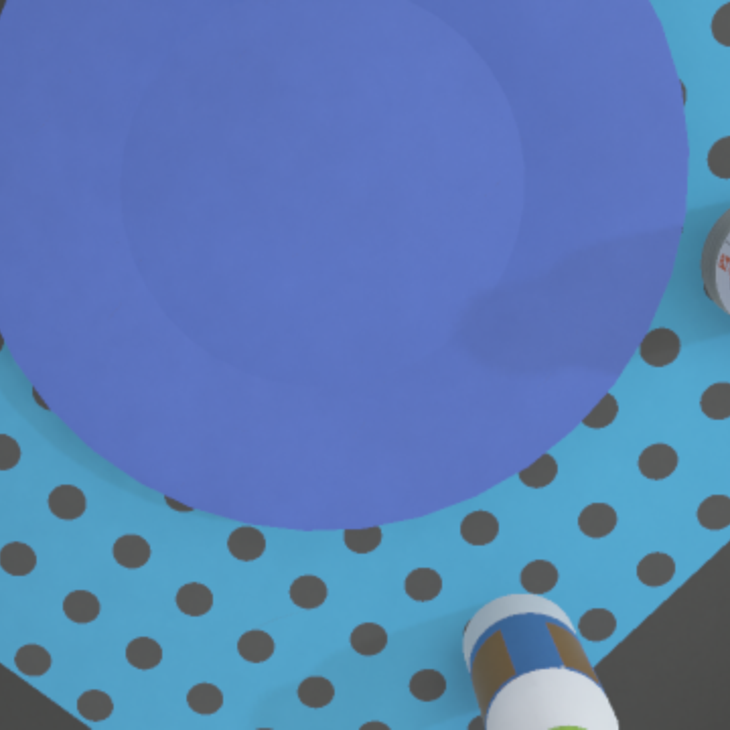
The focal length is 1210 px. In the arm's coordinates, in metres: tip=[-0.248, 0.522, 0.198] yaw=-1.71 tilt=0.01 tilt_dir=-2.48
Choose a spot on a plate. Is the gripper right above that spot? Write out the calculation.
Plate: pixel (325, 236)
Spot straight below the gripper: (310, 213)
Error right in the picture ≈ 0.006 m
Error up in the picture ≈ -0.008 m
Picture right, in the arm's axes = (cos(yaw), sin(yaw)) = (cos(-1.71), sin(-1.71)) = (-0.139, -0.990)
Picture up, in the arm's axes = (-sin(yaw), cos(yaw)) = (0.990, -0.139)
Move = error right × picture right + error up × picture up = 0.006 × (-0.139, -0.990) + (-0.008) × (0.990, -0.139) = (-0.009, -0.005) m
Target = tip + move = (-0.248, 0.522) + (-0.009, -0.005) = (-0.257, 0.517) m
Length of the move = √((-0.009)² + (-0.005)²) = 0.010 m
Lined up (within 0.02 m)? 0.010 < 0.02, so yes
